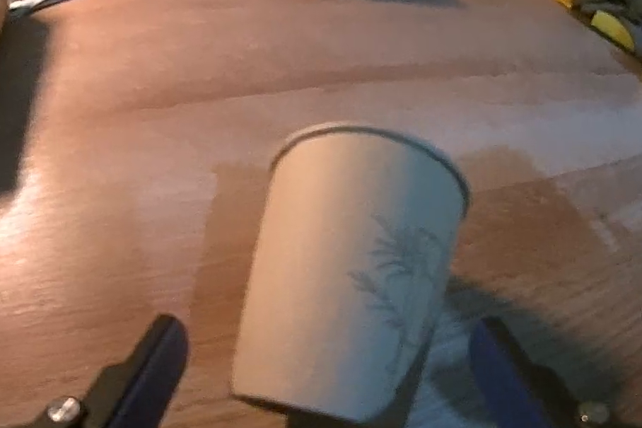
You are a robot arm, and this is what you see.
I need the width of the plain beige paper cup at pixel column 364, row 209. approximately 5 cm
Need depth of the plain beige paper cup at pixel column 364, row 209 from the camera. approximately 11 cm
